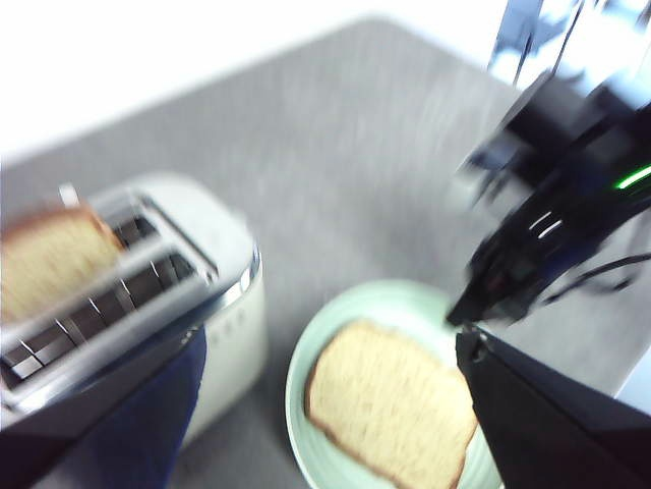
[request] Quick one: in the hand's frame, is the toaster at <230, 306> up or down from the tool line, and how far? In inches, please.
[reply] 3.5 inches down
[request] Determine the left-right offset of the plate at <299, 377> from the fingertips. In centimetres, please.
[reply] 3.5 centimetres left
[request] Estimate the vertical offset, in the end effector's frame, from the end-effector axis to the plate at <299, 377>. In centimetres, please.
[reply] 22.3 centimetres down
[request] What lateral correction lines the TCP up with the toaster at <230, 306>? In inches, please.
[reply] 3.0 inches left
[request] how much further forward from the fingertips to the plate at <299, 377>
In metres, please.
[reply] approximately 0.284 metres
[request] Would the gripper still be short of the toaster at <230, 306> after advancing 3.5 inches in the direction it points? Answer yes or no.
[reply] yes
